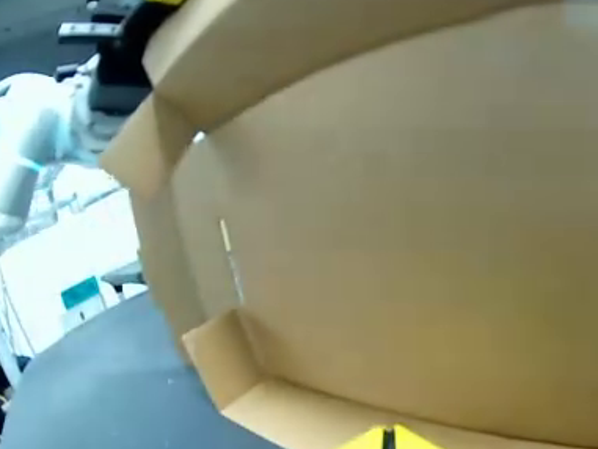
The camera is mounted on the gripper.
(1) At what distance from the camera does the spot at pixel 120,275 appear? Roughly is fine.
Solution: 1.36 metres
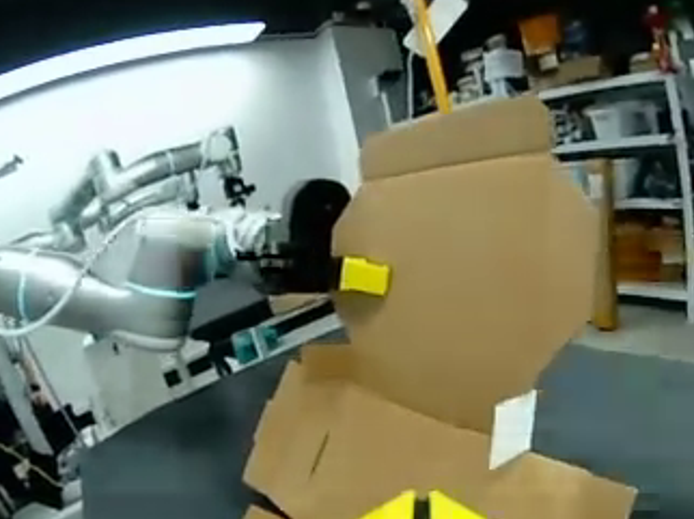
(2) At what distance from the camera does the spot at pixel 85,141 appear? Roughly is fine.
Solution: 2.71 metres
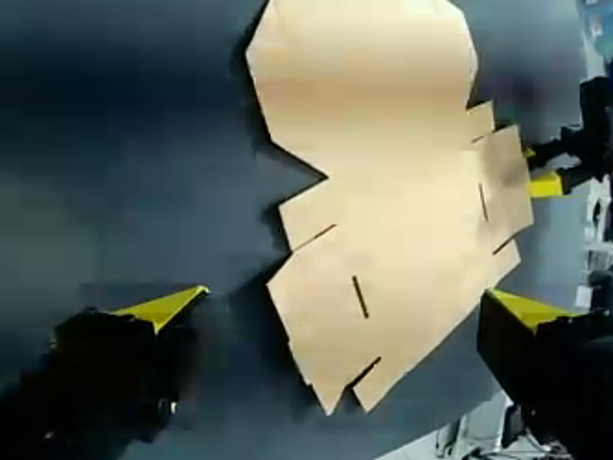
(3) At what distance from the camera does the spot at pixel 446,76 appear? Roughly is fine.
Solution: 0.34 metres
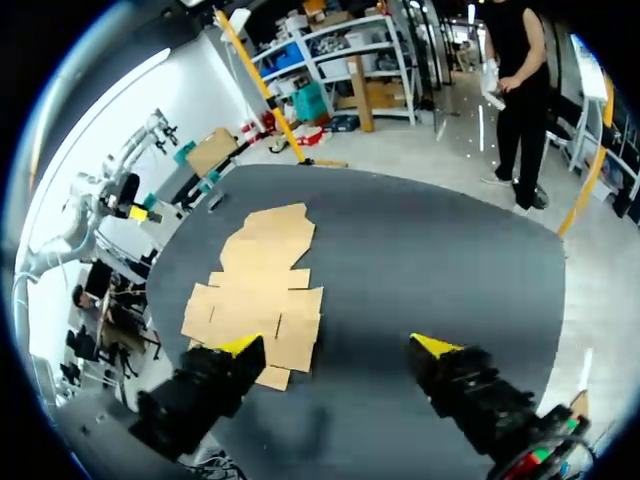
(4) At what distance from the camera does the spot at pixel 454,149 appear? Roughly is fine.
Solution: 1.57 metres
